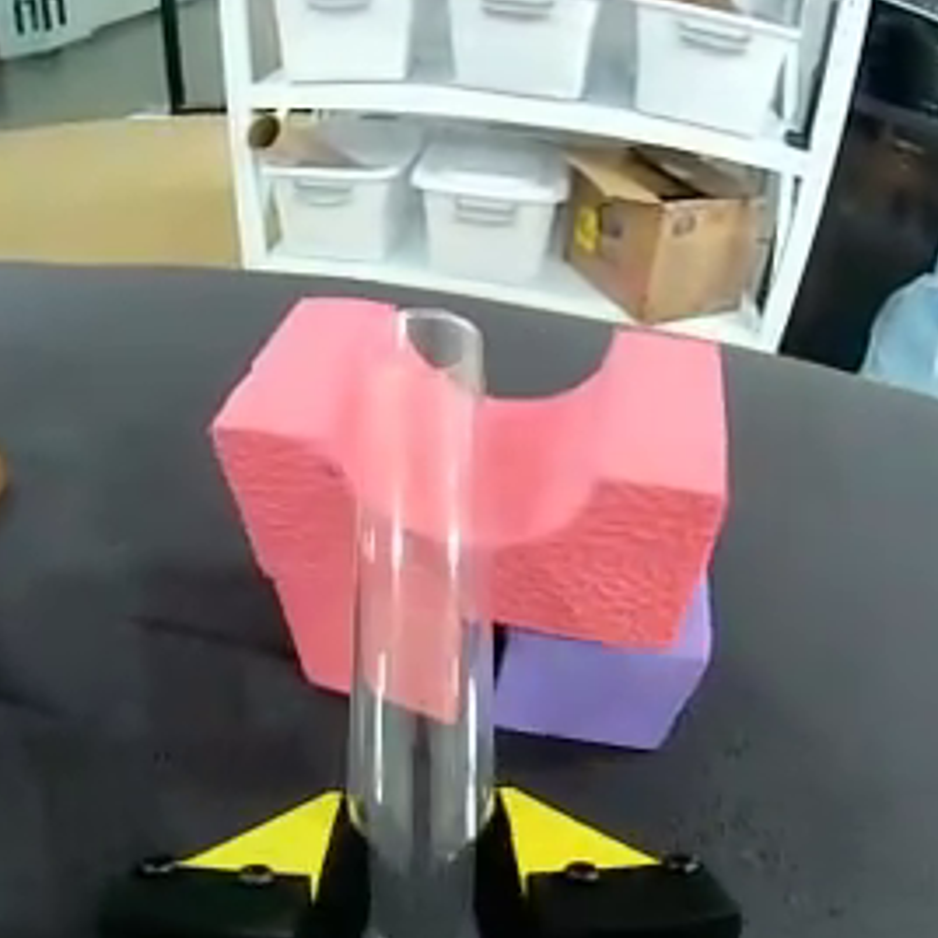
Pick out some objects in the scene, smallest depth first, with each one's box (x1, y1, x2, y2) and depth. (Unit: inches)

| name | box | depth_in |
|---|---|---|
| pink foam block | [214, 298, 728, 690] | 4.4 |
| purple foam block | [494, 581, 714, 749] | 5.8 |
| brown cardboard box | [567, 150, 756, 322] | 49.5 |
| white plastic bin | [413, 136, 570, 284] | 52.5 |
| white plastic bin | [259, 116, 420, 262] | 56.1 |

